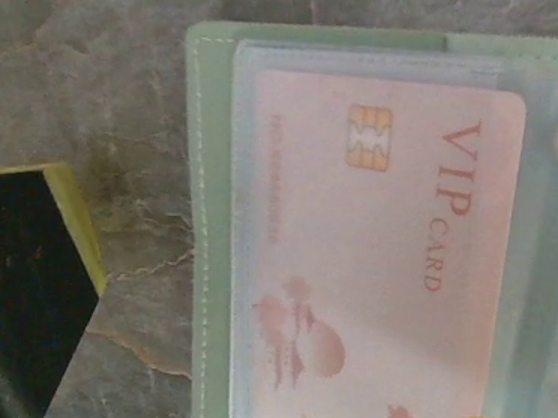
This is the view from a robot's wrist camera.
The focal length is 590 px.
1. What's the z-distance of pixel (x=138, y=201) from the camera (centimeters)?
16.7 cm.
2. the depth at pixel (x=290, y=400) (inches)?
5.6 in.
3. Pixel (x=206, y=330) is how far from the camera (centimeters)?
15.9 cm.
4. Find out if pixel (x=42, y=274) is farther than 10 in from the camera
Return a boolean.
False
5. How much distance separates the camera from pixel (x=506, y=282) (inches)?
4.1 in.
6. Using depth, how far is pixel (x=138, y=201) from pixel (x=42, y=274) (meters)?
0.038 m.
